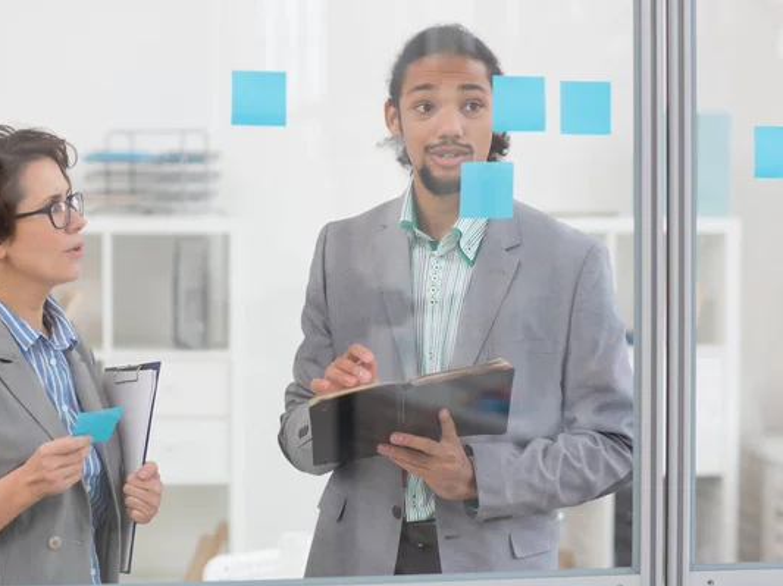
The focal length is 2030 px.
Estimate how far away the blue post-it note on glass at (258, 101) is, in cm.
289.3
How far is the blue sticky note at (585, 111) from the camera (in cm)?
296.0
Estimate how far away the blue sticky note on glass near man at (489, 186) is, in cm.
295.7
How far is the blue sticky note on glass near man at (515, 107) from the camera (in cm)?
294.5
